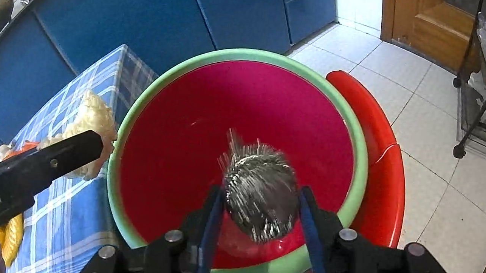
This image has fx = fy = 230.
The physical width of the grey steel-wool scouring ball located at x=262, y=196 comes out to 0.04 m.
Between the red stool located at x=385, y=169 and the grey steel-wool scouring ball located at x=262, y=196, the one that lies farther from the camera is the red stool.
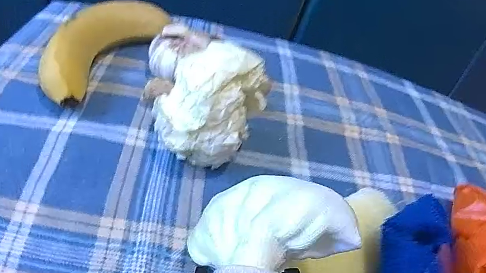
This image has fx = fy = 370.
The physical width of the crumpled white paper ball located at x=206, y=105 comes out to 0.04 m.
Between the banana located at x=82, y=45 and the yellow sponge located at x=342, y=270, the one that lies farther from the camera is the banana.
